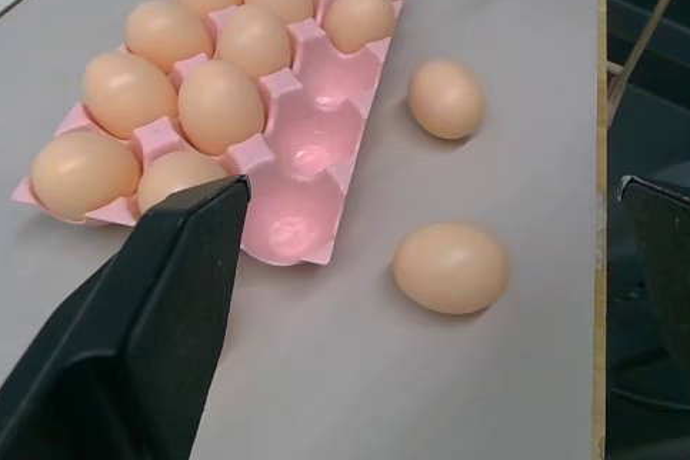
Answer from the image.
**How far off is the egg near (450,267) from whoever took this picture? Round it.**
9 in

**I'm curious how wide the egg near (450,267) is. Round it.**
2 in

